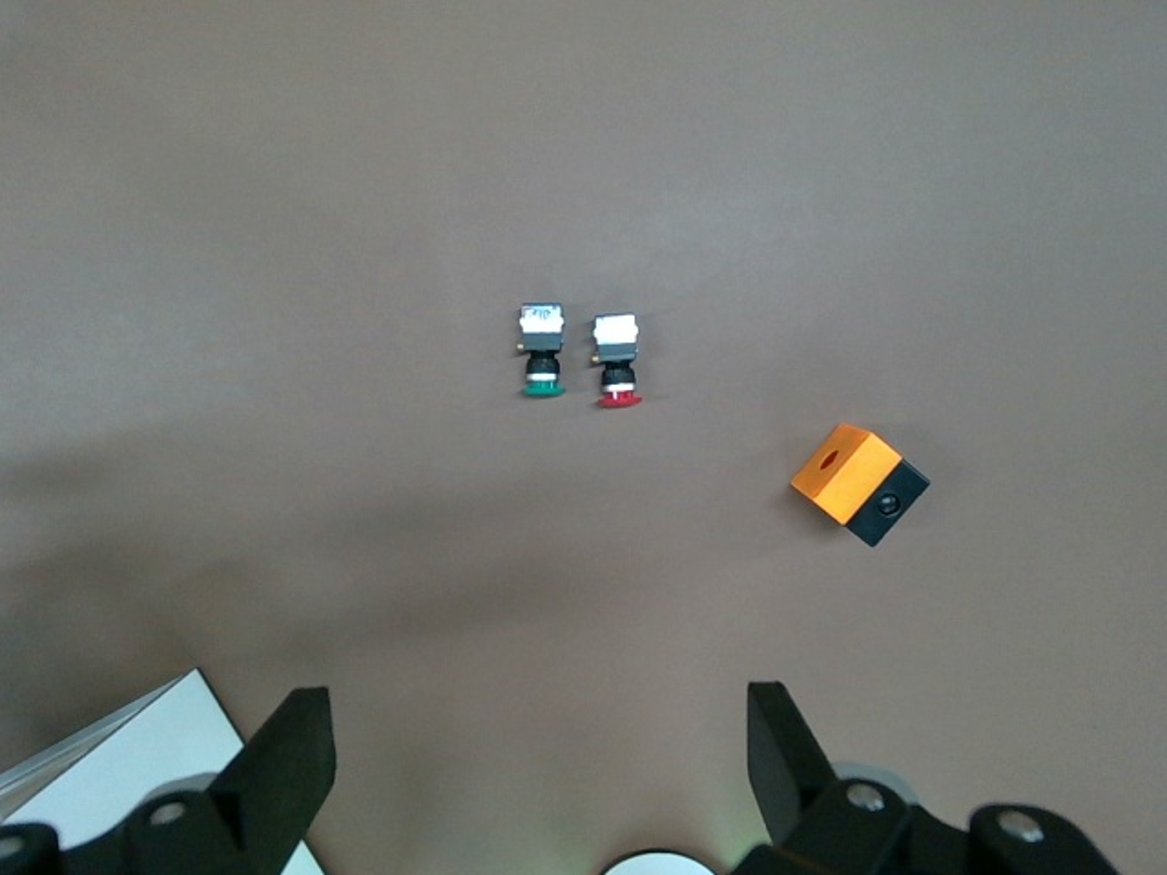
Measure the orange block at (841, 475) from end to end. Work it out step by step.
Real span ~ 7.0 cm
Edges: (817, 504), (875, 436)
Apparent span = sqrt((875 - 817)**2 + (504 - 436)**2) = 89 px
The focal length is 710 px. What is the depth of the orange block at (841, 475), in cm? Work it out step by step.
Depth = focal length * real span / apparent span = 710 * 7.0 / 89 = 55.8 cm
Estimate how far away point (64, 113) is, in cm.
60.4
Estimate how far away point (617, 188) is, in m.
0.606
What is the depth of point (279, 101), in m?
0.599
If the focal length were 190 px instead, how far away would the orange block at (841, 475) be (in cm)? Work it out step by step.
Depth = focal length * real span / apparent span = 190 * 7.0 / 89 = 14.9 cm
